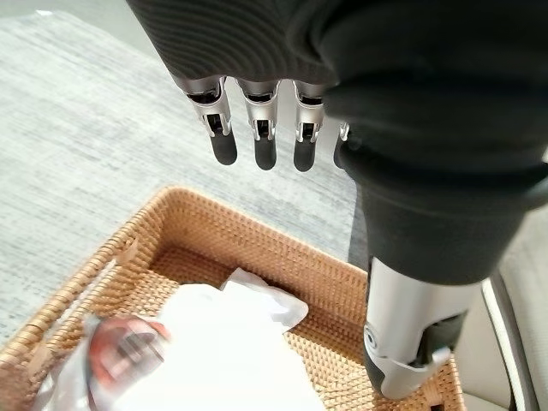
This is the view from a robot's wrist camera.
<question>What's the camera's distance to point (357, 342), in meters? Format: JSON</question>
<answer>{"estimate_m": 0.394}</answer>
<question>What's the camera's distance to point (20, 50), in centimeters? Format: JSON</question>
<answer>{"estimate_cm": 56.4}</answer>
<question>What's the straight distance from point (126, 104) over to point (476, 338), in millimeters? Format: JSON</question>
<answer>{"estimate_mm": 760}</answer>
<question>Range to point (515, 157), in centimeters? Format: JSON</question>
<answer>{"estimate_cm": 5.1}</answer>
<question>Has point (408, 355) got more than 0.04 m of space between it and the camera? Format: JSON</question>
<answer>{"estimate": true}</answer>
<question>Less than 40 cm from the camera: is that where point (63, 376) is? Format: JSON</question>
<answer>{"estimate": true}</answer>
